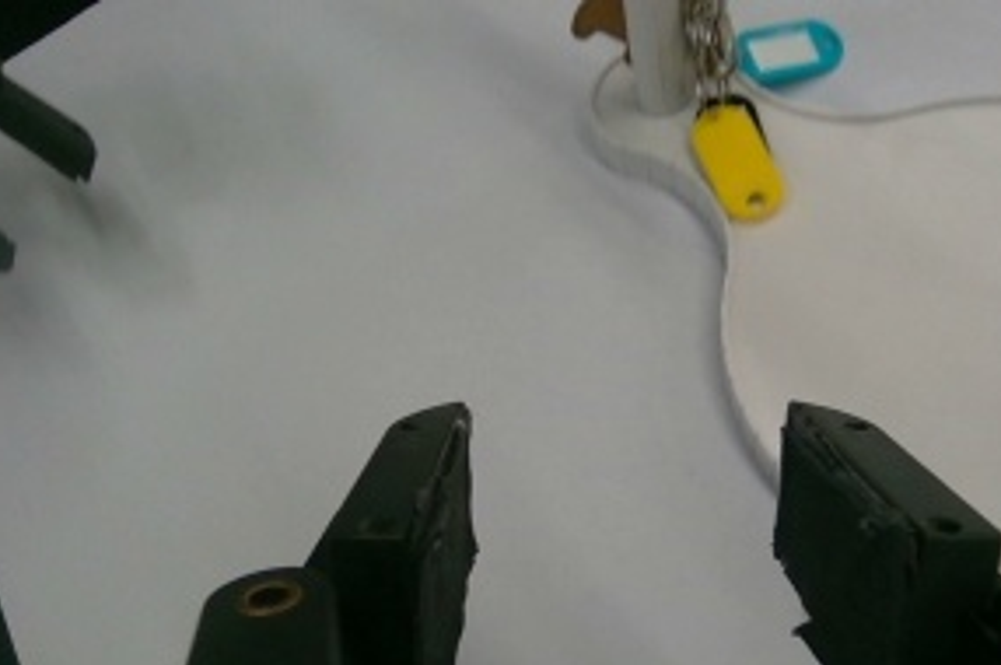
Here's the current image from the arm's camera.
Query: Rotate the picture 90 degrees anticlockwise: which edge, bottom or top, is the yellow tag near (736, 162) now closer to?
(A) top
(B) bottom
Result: (A) top
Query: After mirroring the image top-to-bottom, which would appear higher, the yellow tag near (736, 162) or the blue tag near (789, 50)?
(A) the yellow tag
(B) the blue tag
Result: (A) the yellow tag
